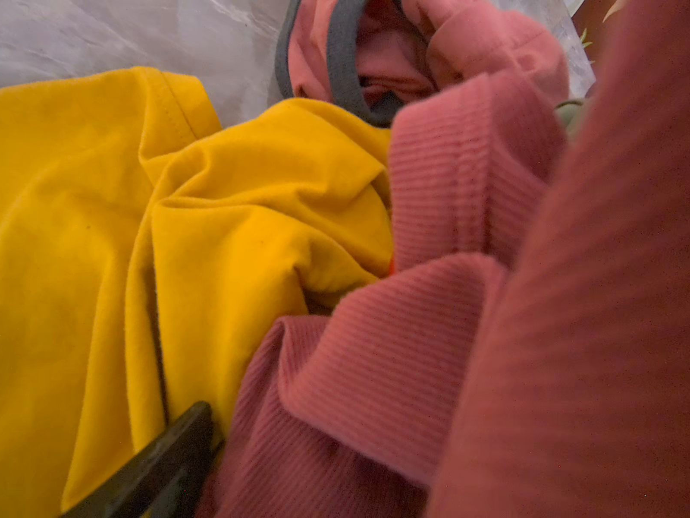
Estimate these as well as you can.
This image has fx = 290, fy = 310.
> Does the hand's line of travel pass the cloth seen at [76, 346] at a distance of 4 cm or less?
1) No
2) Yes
1
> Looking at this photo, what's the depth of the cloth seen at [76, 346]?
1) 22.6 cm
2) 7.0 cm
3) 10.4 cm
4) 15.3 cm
3
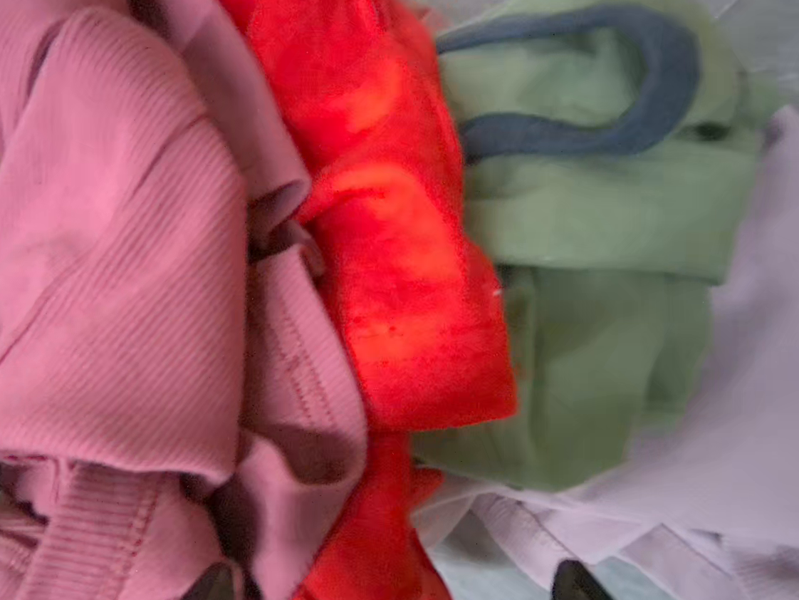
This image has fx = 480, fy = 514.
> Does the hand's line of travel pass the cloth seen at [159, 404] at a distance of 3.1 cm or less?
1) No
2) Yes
1
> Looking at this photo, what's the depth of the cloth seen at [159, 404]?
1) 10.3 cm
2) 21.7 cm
1
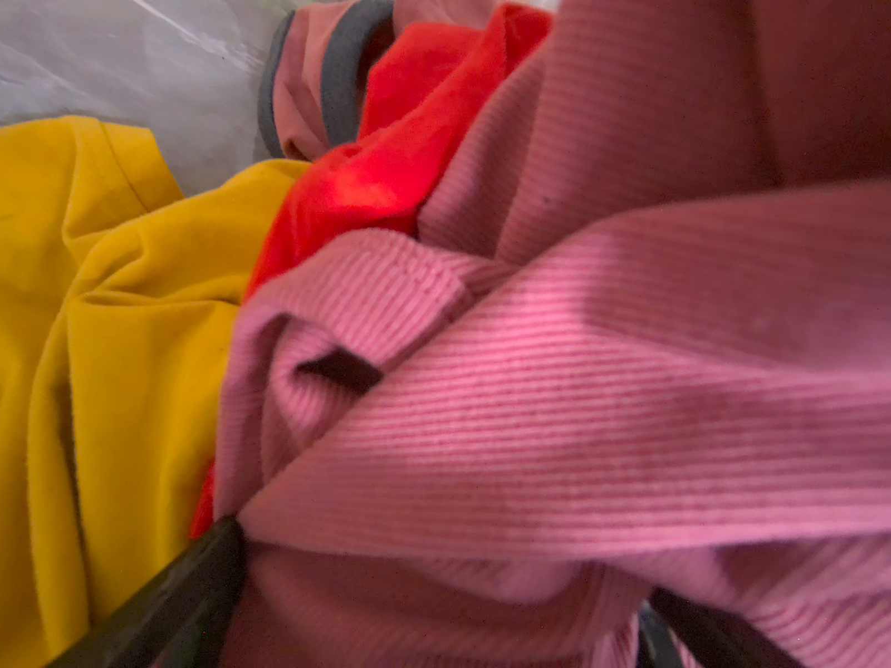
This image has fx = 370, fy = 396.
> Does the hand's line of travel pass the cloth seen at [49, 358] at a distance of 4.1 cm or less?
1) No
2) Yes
1
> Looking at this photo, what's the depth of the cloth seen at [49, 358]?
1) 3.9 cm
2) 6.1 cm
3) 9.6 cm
3
